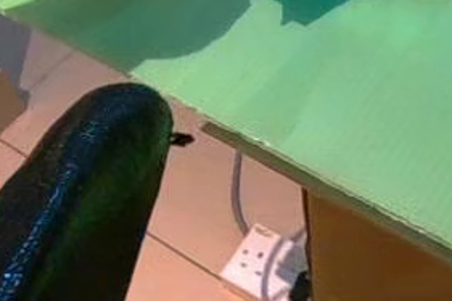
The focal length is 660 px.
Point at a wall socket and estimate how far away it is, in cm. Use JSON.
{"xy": [261, 271], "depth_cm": 78.7}
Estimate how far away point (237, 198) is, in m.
0.847
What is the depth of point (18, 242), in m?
0.063
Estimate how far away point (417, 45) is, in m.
0.235
